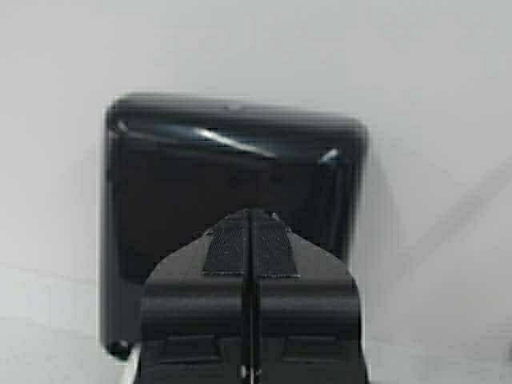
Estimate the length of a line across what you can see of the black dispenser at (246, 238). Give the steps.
Real size ≈ 29.8 cm
Edge pixels: (101, 238), (350, 238)
Size in the image = 350 - 101 = 249 px
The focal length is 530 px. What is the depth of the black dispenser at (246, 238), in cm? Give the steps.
Depth = focal length × real size / size in the image = 530 × 29.8 / 249 = 63.4 cm
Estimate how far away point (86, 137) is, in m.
0.769
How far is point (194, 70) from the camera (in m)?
0.707
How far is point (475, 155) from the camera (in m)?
0.674
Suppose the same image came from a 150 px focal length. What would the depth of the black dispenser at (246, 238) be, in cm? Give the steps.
Depth = focal length × real size / size in the image = 150 × 29.8 / 249 = 18.0 cm
